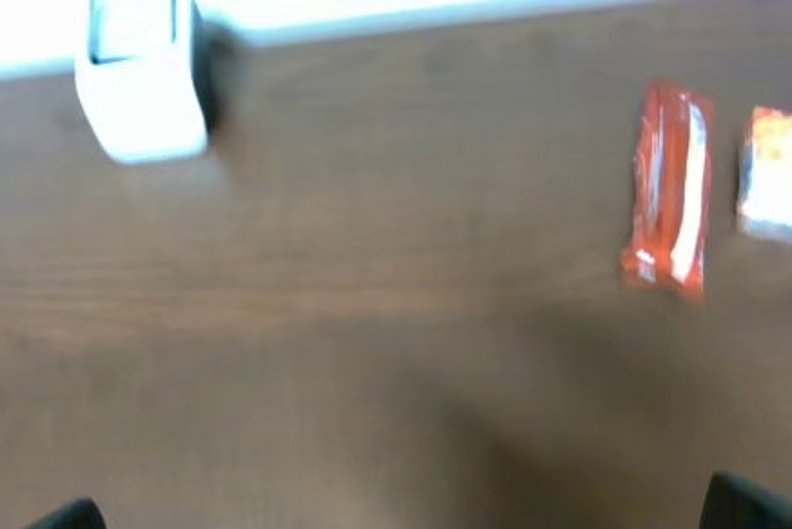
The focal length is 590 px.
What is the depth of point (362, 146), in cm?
45.2
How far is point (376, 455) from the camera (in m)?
0.310
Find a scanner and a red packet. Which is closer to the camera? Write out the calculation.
Scanner: at (144, 77), depth ≈ 43.1 cm
Red packet: at (669, 188), depth ≈ 35.6 cm
Comparison: 35.6 < 43.1
Answer: red packet
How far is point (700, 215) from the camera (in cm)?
34.6
